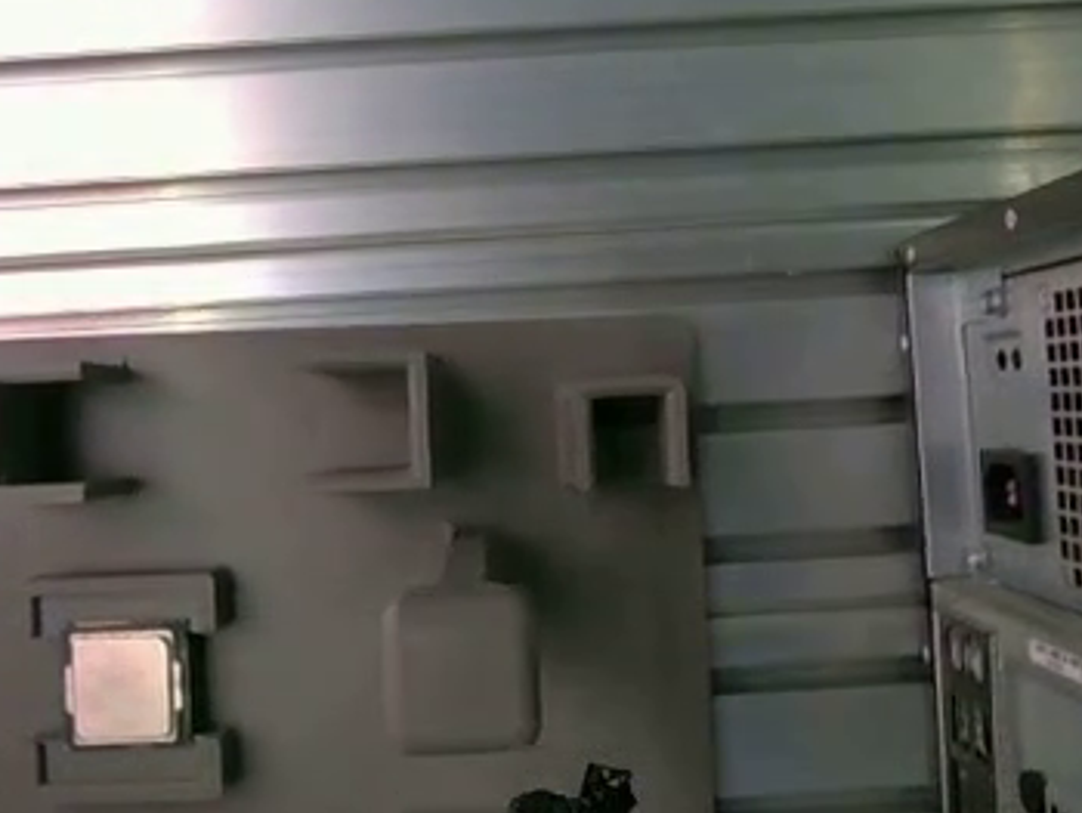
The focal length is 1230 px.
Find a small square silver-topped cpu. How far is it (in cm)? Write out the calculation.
Pixel: (122, 672)
Edge pixels: (66, 687), (187, 687)
Apparent span = 187 - 66 = 121 px
True span ≈ 3.5 cm
Distance = focal length × true span / apparent span = 1230 × 3.5 / 121 = 35.6 cm
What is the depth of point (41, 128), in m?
0.382
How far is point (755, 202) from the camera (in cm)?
37.9
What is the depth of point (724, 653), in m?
0.375
